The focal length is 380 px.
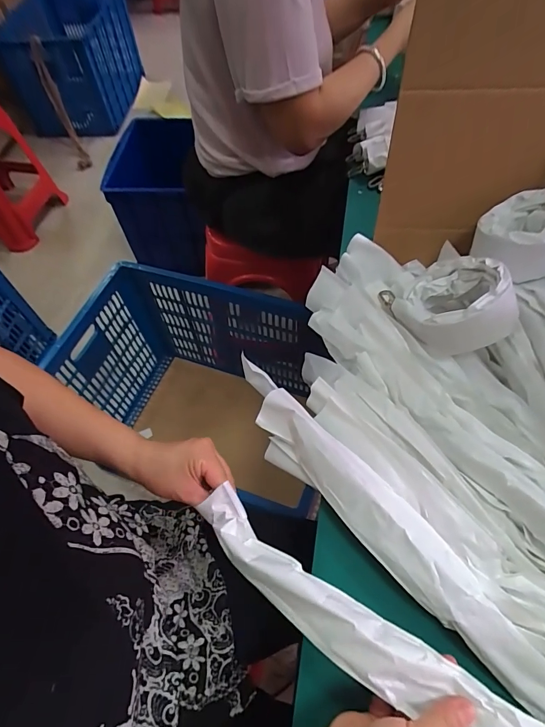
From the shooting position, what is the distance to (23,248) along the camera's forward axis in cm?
198.3

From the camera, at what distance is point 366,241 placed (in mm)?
515

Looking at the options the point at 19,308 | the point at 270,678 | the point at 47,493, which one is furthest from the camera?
the point at 19,308

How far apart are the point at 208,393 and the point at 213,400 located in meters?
0.029

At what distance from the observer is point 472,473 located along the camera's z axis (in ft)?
1.106

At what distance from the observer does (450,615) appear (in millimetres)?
282

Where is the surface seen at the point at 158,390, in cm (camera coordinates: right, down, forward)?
(-40.0, 10.3, 132.7)

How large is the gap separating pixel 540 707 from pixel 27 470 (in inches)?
15.49

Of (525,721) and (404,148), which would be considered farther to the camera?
(404,148)

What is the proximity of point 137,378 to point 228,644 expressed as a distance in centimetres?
105.9

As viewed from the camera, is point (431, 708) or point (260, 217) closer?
point (431, 708)

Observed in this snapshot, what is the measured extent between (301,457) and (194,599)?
0.197m

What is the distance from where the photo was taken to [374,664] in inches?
10.39

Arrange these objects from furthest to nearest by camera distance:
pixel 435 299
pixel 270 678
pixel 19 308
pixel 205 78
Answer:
pixel 19 308 > pixel 205 78 > pixel 270 678 > pixel 435 299

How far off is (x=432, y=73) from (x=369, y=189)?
0.261 m

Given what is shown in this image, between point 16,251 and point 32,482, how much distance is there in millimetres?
2208

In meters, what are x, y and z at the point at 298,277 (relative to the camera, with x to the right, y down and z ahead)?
(0.065, -0.210, 1.007)

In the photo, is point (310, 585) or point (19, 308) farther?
point (19, 308)

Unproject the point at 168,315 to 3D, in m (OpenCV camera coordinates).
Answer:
(-0.326, -0.140, 1.210)

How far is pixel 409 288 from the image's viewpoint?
42.8cm

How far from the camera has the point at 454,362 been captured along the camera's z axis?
0.404 m

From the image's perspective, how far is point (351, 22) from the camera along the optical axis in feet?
2.782

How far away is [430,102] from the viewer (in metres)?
0.405
